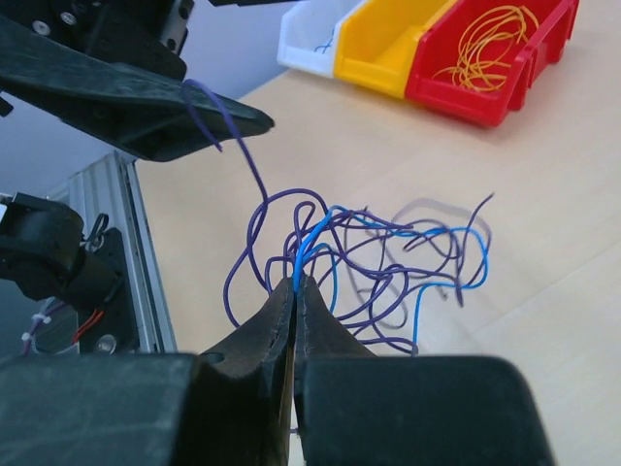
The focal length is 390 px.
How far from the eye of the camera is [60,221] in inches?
15.27

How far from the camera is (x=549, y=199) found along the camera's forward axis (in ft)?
1.200

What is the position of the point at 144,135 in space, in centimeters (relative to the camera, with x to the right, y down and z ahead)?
(-8.2, -4.9, 18.6)

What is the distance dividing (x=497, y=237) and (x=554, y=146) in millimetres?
128

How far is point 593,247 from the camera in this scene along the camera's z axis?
1.079 ft

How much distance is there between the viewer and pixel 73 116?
0.551 ft

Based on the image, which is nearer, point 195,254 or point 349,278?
point 349,278

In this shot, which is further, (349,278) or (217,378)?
(349,278)

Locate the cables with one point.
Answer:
(388, 252)

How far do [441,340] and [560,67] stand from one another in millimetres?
368

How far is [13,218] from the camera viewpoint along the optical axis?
35.9 centimetres

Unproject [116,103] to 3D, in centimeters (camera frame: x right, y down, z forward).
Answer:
(-8.2, -5.6, 16.0)

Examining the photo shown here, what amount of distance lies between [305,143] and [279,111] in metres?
0.092

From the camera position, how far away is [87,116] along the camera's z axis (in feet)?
0.563

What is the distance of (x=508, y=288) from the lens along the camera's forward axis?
33.2cm

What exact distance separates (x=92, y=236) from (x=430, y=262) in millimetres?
456

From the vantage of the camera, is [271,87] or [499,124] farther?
[271,87]

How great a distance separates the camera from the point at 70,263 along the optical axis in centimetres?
39.2
